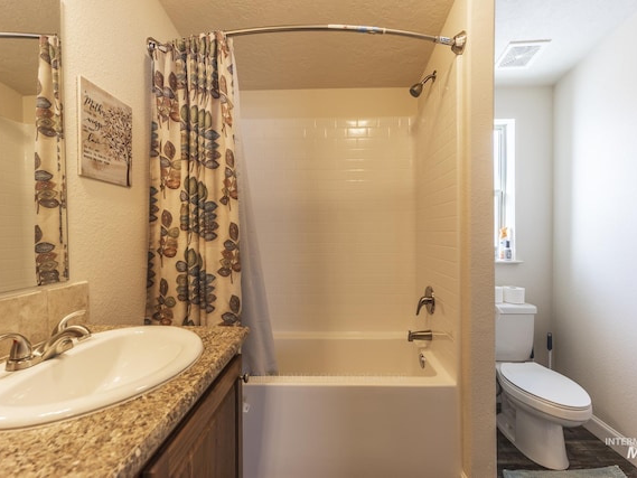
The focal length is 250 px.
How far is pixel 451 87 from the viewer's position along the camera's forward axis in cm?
117

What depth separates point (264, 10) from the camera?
49.3 inches

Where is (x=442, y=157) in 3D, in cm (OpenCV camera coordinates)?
(65, -42, 129)

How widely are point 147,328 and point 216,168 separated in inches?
26.9

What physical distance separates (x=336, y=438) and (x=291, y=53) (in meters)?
2.02

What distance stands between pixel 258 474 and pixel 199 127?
1.53 metres

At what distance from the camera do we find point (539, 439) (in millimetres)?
1341

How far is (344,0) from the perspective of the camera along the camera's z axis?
1184mm

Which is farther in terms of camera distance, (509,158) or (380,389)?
(509,158)

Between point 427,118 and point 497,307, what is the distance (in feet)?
4.45

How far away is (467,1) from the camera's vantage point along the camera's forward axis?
3.31 feet

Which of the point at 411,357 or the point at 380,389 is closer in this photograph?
the point at 380,389

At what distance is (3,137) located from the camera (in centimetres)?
68

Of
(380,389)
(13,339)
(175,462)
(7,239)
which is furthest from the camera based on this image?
(380,389)

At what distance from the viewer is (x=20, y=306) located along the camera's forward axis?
0.69 metres

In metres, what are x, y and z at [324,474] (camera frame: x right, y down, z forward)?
(0.03, 1.01, 1.10)

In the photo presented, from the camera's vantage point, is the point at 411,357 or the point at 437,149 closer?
the point at 437,149

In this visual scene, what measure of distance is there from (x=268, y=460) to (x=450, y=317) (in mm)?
1027

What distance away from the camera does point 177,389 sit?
0.50 metres

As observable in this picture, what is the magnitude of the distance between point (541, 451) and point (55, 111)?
101 inches

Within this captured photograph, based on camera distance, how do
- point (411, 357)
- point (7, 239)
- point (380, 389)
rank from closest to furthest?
point (7, 239)
point (380, 389)
point (411, 357)

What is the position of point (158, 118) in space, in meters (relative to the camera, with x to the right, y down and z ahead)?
(-0.70, -0.54, 1.16)

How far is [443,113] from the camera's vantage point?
1.27 metres
